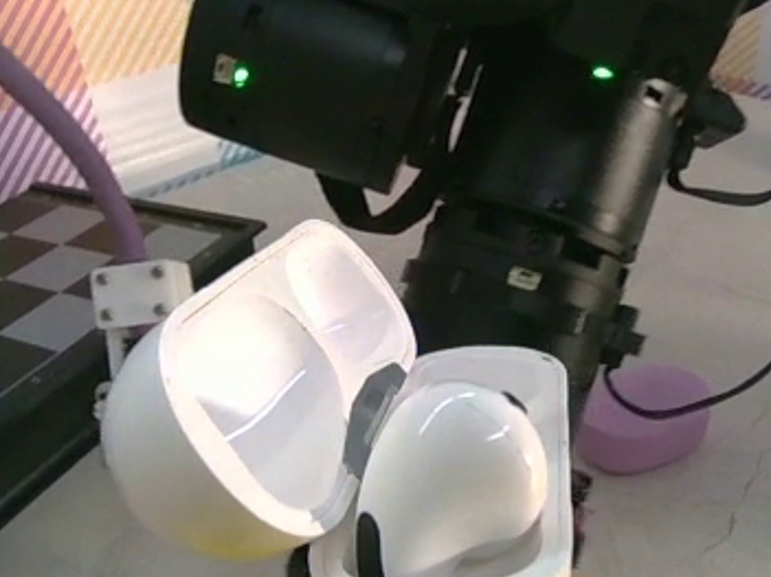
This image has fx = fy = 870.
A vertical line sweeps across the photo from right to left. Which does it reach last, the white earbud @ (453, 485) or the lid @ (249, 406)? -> the lid
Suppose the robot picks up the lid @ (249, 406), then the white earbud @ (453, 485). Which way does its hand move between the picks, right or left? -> right
